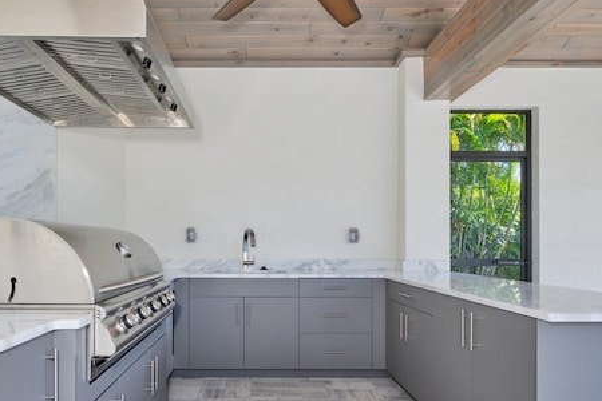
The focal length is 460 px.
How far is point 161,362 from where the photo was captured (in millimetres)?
2590

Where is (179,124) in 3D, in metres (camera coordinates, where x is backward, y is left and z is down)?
(-2.84, 0.75, -0.47)

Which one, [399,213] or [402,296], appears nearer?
[402,296]

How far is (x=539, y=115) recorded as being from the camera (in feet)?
14.3

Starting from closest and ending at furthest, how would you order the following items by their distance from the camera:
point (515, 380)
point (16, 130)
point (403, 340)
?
1. point (515, 380)
2. point (16, 130)
3. point (403, 340)

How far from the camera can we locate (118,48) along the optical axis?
173 centimetres

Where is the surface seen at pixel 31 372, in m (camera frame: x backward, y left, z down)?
(-1.28, 0.79, 0.51)

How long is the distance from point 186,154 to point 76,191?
1.23 meters

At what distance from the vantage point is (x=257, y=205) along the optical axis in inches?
165

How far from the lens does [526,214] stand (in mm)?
4418

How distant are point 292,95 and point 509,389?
122 inches

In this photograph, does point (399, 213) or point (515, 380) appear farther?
point (399, 213)

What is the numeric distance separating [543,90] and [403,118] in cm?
134

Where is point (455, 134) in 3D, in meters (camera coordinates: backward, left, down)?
(-4.51, -1.45, -0.62)

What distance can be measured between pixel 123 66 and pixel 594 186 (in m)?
4.17

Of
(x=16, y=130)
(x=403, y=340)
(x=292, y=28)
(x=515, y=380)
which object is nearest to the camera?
(x=515, y=380)

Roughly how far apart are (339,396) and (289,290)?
866mm

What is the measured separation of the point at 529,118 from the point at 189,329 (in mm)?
3602

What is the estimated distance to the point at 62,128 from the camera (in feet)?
9.38

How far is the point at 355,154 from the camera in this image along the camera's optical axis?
4.28m

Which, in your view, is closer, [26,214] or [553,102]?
[26,214]

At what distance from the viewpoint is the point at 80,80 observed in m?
2.06

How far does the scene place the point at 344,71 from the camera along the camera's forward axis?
4.33 m
